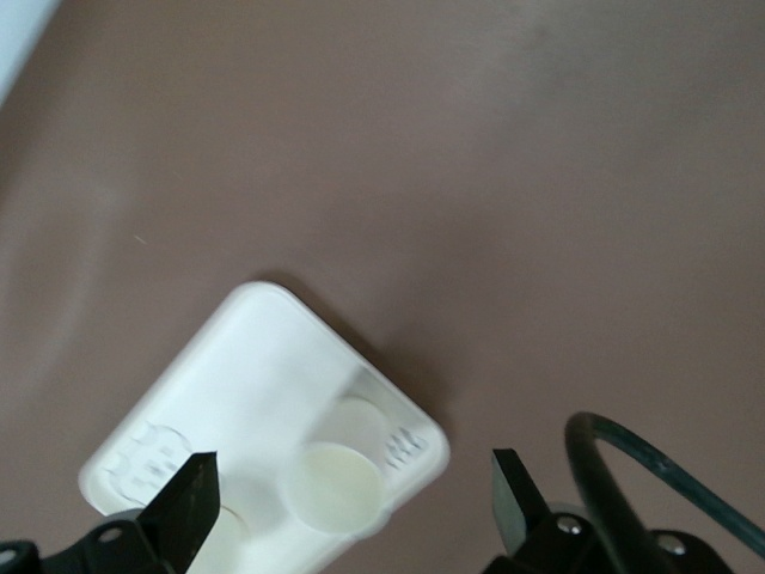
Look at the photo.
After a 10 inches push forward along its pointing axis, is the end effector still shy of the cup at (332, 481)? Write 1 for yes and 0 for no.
0
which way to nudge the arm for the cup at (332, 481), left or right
left
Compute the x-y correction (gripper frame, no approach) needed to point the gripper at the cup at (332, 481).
left by 0.9 inches and down by 3.6 inches
